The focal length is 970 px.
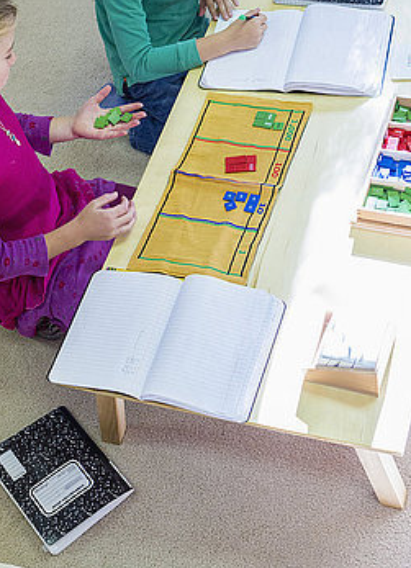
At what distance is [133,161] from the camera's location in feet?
7.88

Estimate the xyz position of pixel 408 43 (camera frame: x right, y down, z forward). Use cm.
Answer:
(39, -47, 188)

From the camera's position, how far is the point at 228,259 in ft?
5.34

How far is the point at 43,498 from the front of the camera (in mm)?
1832

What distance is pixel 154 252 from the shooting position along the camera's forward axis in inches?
65.5

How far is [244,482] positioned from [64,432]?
0.37 m

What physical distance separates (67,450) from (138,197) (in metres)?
0.52

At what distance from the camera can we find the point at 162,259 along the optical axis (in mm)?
1654

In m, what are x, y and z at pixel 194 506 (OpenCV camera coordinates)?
(-0.02, 0.42, 1.84)

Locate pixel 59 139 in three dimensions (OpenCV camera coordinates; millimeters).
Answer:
(-291, -287, 1923)

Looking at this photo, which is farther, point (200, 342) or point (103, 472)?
point (103, 472)

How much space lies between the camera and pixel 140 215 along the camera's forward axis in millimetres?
1713

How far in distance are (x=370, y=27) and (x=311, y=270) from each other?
0.59 meters

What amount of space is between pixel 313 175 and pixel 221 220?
0.18 metres

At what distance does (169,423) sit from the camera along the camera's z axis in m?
1.95

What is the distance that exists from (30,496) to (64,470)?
0.08 meters

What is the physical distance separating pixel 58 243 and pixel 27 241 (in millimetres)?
56

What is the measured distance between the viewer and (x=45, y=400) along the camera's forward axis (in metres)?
2.01

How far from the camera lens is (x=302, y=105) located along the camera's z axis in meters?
1.82

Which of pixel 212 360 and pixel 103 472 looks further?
pixel 103 472
